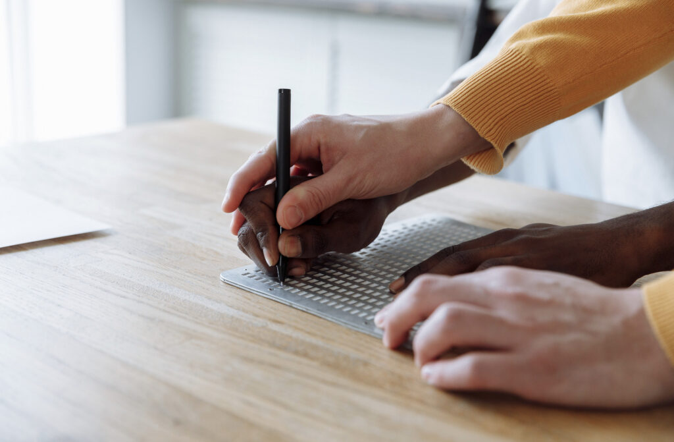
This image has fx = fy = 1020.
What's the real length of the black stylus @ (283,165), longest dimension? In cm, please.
approximately 14 cm
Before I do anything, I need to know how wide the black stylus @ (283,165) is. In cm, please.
approximately 1 cm
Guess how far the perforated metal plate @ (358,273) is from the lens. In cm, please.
approximately 72 cm
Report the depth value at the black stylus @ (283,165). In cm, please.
approximately 72 cm
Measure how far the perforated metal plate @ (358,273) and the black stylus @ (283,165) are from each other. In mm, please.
approximately 93 mm
